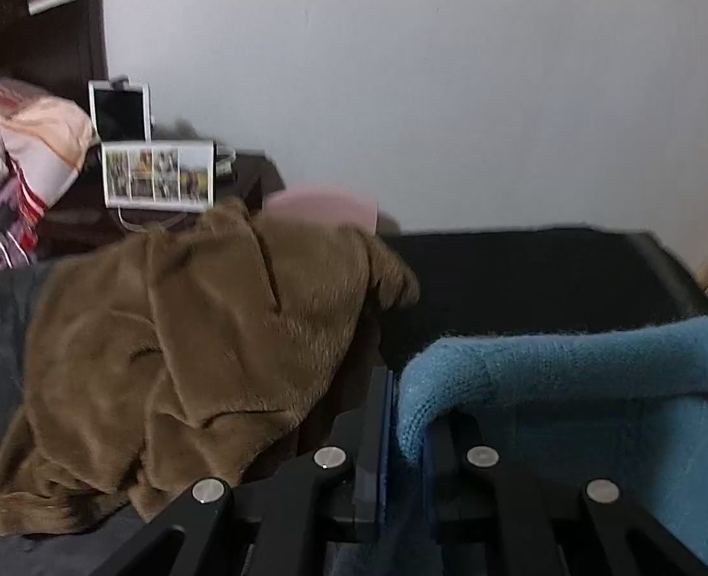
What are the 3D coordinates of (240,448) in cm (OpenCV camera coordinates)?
(-6.7, 9.2, 20.9)

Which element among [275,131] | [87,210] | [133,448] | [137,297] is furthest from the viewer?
[275,131]

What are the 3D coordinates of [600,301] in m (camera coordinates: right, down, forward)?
(0.295, 0.018, 0.409)

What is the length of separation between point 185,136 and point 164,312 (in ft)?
2.82

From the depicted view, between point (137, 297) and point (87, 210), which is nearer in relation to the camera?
point (137, 297)

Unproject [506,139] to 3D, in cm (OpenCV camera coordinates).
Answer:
(36.0, -35.8, 85.2)

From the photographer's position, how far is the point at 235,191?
819mm

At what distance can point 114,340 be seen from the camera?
0.795 feet

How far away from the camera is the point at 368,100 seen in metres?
0.83

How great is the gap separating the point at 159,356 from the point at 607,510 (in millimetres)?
255

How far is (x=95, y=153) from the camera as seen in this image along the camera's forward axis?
75.8 centimetres

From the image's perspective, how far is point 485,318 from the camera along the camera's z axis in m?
0.38

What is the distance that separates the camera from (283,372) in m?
0.23

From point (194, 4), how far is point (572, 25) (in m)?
0.84

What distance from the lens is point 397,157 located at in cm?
92.6

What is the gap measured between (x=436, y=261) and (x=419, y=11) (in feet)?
1.94

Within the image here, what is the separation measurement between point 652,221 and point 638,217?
6.3 cm

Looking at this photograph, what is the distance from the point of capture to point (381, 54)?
0.74 metres

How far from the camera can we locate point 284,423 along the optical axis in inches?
8.67

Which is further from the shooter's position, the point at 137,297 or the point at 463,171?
the point at 463,171

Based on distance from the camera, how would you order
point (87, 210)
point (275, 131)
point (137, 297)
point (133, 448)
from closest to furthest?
point (133, 448) < point (137, 297) < point (87, 210) < point (275, 131)

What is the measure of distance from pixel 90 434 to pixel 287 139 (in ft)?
2.75

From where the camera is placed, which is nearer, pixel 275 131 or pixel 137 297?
pixel 137 297
